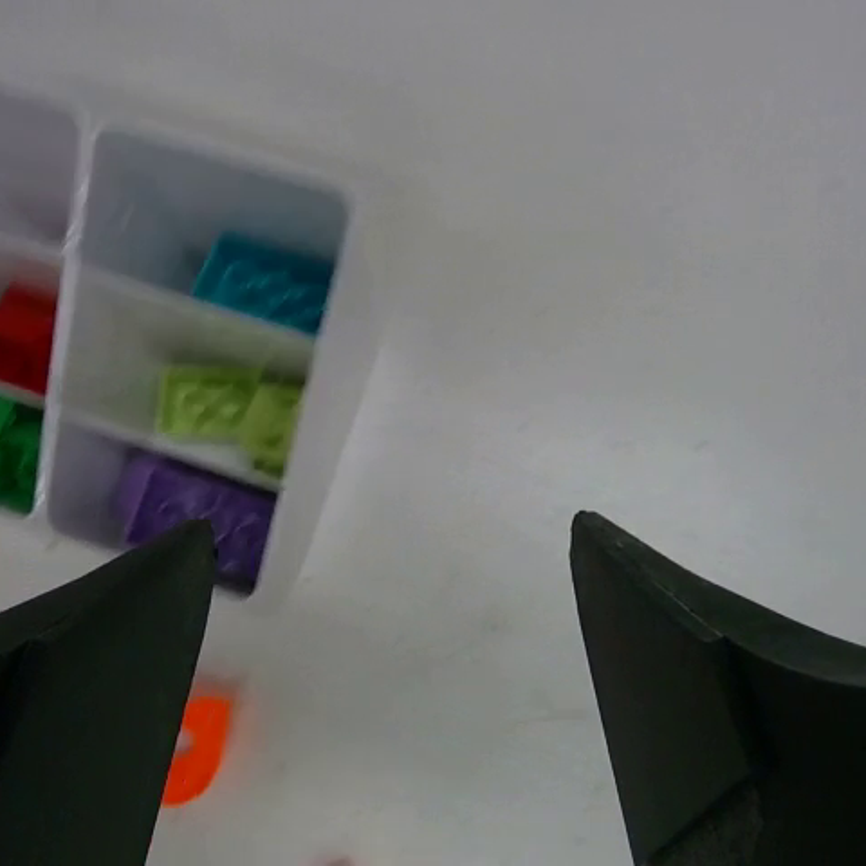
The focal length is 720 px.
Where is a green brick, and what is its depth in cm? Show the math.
Pixel: (206, 401)
Endpoints: (206, 367), (206, 439)
Span in pixels = 439 - 367 = 72 px
True span: about 3.5 cm
Distance from the camera = focal length * true span / span in pixels = 720 * 3.5 / 72 = 35.0 cm
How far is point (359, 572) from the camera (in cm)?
34.5
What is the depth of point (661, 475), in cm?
34.6
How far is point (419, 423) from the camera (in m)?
0.355
